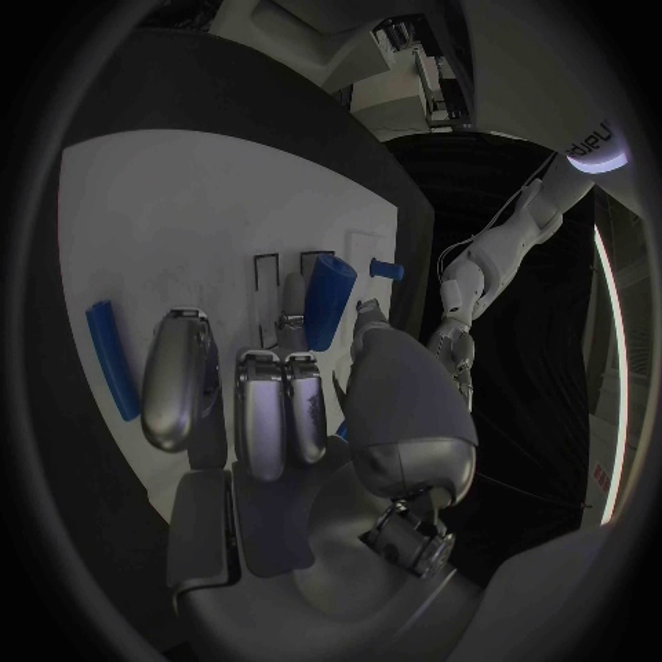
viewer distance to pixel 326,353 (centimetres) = 20.5
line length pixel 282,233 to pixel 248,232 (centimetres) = 2.8
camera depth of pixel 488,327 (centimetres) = 66.4
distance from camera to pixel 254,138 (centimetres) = 10.0
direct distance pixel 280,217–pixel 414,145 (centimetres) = 139.4
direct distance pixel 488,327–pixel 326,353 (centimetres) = 88.1
